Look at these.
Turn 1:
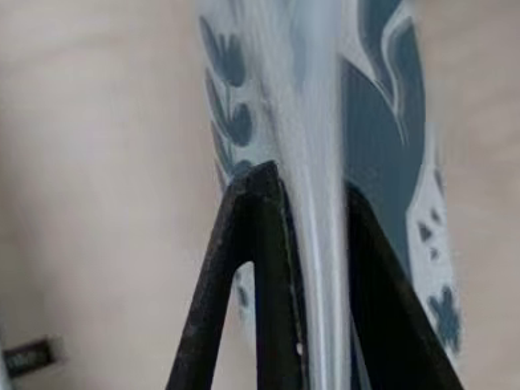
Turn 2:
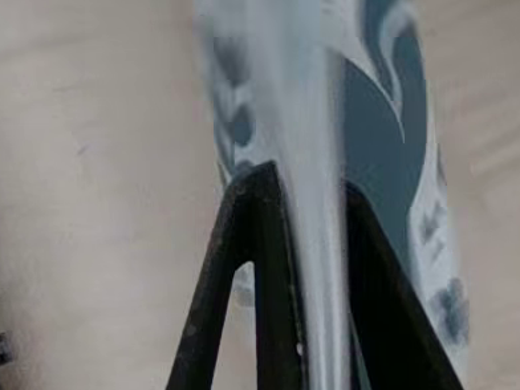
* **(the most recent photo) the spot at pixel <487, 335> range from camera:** 21.1 cm
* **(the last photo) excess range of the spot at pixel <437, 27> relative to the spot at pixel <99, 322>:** 6.0 cm
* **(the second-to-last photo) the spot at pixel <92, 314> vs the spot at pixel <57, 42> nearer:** The spot at pixel <92, 314>
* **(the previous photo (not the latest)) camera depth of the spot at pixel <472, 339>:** 22.7 cm
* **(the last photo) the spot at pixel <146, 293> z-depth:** 19.8 cm
